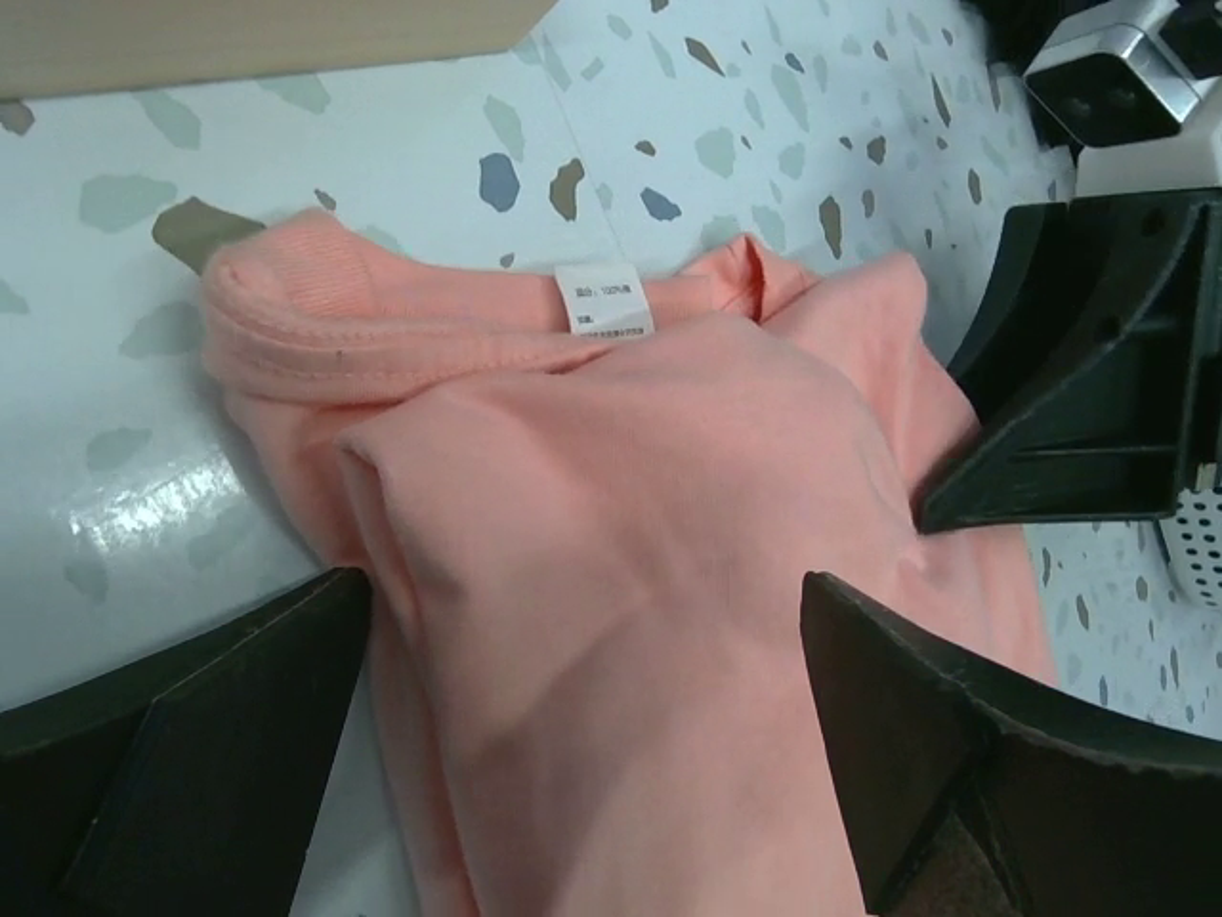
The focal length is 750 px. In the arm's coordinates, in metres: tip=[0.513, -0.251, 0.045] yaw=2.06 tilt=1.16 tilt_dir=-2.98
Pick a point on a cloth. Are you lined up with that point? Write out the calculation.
Cloth: pixel (587, 520)
Spot straight below the gripper: (549, 589)
Error right in the picture ≈ 0.010 m
Error up in the picture ≈ 0.016 m
Picture right, in the arm's axes = (cos(yaw), sin(yaw)) = (cos(2.06), sin(2.06)) = (-0.470, 0.883)
Picture up, in the arm's axes = (-sin(yaw), cos(yaw)) = (-0.883, -0.470)
Move = error right × picture right + error up × picture up = 0.010 × (-0.470, 0.883) + 0.016 × (-0.883, -0.470) = (-0.019, 0.001) m
Target = tip + move = (0.513, -0.251) + (-0.019, 0.001) = (0.494, -0.250) m
Length of the move = √((-0.019)² + 0.001²) = 0.019 m
Lined up (within 0.02 m)? 0.019 < 0.02, so yes
